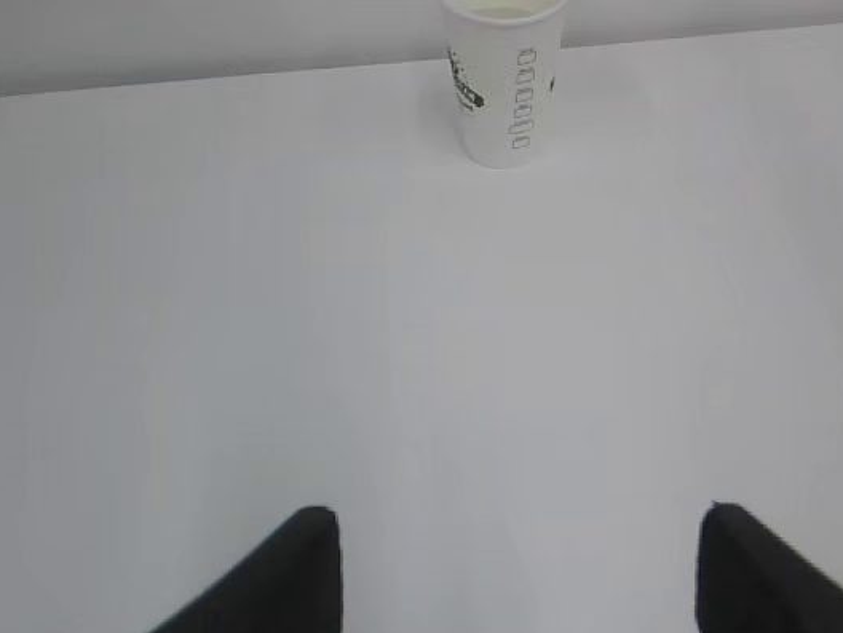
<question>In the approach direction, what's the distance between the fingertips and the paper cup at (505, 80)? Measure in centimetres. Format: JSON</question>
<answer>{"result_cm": 41.6}</answer>
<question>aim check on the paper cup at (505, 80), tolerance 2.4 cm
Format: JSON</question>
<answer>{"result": false}</answer>
